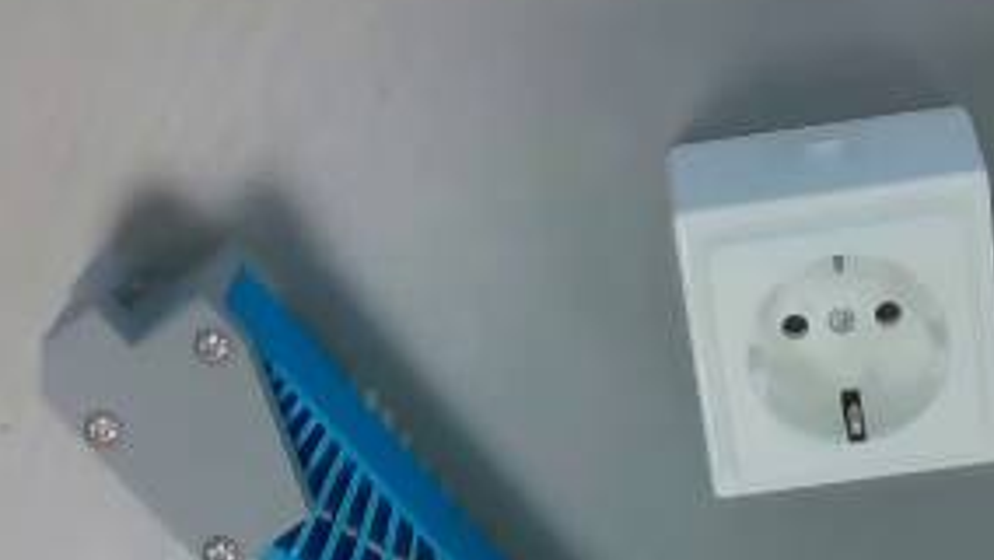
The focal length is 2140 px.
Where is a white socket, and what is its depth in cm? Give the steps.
Pixel: (838, 250)
Opposite edges: (821, 129), (866, 476)
Size in the image = √((866 − 821)² + (476 − 129)²) = 350 px
True size ≈ 7.1 cm
Distance = focal length × true size / size in the image = 2140 × 7.1 / 350 = 43.4 cm
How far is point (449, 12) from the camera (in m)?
0.43
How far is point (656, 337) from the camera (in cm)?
46.6
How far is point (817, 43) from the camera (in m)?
0.44
